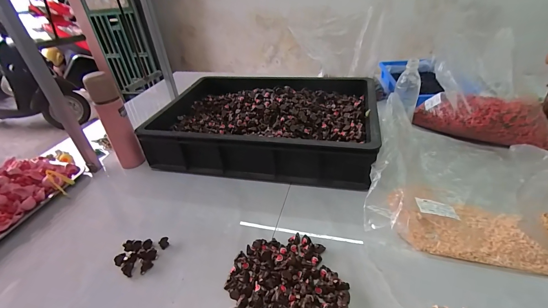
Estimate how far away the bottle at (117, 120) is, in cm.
75.0
